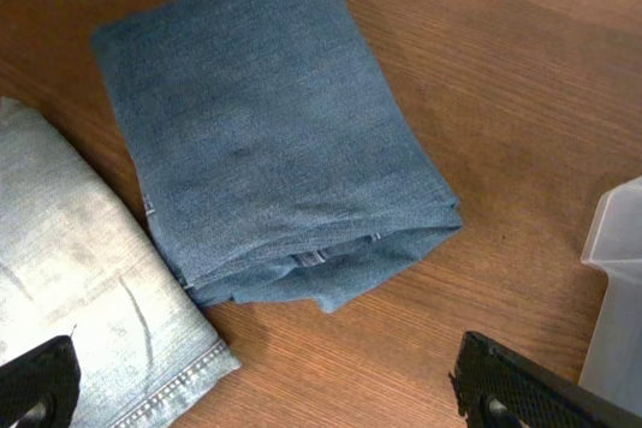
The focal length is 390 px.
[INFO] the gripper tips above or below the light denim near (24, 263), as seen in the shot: Below.
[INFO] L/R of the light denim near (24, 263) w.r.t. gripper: Left.
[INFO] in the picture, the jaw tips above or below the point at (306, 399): Above.
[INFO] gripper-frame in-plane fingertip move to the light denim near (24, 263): 6.4 in to the left, 2.7 in down.
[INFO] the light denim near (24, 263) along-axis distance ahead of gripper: 5.8 in.
